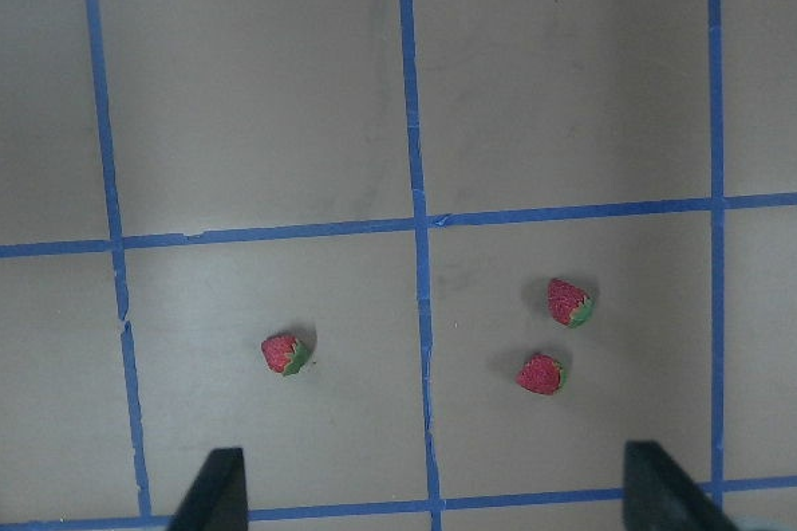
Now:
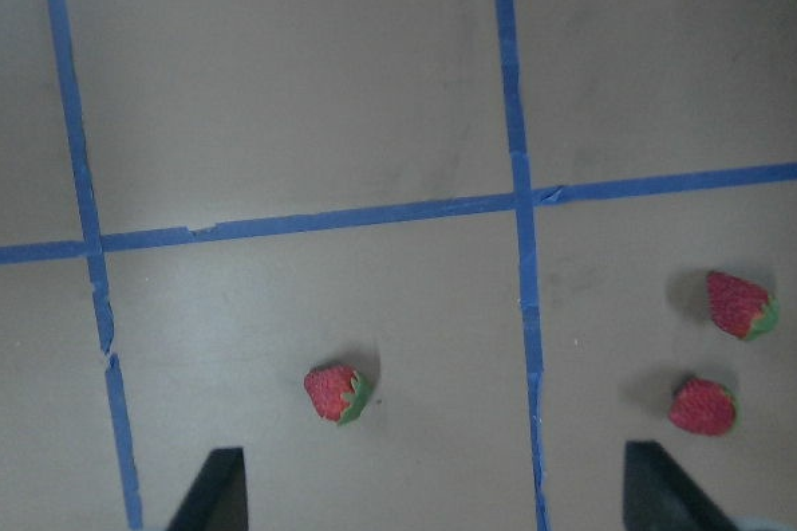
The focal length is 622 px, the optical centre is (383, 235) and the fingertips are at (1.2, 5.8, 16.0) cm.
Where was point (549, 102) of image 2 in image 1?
[440, 155]
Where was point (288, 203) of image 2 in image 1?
[255, 218]
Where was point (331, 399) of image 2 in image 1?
[277, 357]
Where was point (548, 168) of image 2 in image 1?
[438, 201]
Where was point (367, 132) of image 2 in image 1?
[312, 171]
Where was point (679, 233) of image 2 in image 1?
[530, 251]
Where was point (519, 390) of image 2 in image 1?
[414, 358]
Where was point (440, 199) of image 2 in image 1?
[362, 220]
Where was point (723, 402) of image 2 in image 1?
[553, 371]
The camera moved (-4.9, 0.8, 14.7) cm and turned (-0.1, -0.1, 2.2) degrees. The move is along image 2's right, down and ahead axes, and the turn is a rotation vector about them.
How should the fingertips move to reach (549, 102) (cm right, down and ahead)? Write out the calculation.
Match in image 1: (440, 155)
Lens distortion: small
With the camera's turn undone = (440, 155) rotated by (0.1, 0.1, -2.2) degrees = (438, 152)
Disparity in x = 438 - 549 = -111 px
Pixels from centre = 438 - 383 = 55 px
Depth = (focal length × move right - pixels from centre × move ahead) / disparity = (622 × (-4.9) - 55 × 14.7) / (-111) = (-3047.8 - 808.5) / (-111) = -3856.3 / (-111) = 34.7 cm
Right of the camera = (x - centre x) × depth / focal length = (549 - 383) × 34.7 / 622 = 9.3 cm
Down from the camera = (y - centre y) × depth / focal length = (102 - 235) × 34.7 / 622 = -7.4 cm
Offset = (right, down, depth) - fingertips = (9.3, -7.4, 34.7) - (1.2, 5.8, 16.0) = (8.1, -13.2, 18.7) cm
If I closed now, would that point be between the fingertips? no
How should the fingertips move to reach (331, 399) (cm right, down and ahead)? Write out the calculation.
Match in image 1: (277, 357)
Lens distortion: small
With the camera's turn undone = (277, 357) rotated by (0.1, 0.1, -2.2) degrees = (283, 360)
Disparity in x = 283 - 331 = -48 px
Pixels from centre = 283 - 383 = -100 px
Depth = (focal length × move right - pixels from centre × move ahead) / disparity = (622 × (-4.9) - (-100) × 14.7) / (-48) = (-3047.8 - (-1470)) / (-48) = -1577.8 / (-48) = 32.9 cm
Right of the camera = (x - centre x) × depth / focal length = (331 - 383) × 32.9 / 622 = -2.8 cm
Down from the camera = (y - centre y) × depth / focal length = (399 - 235) × 32.9 / 622 = 8.7 cm
Offset = (right, down, depth) - fingertips = (-2.8, 8.7, 32.9) - (1.2, 5.8, 16.0) = (-4.0, 2.9, 16.9) cm
If I closed now, would that point be between the fingertips? no
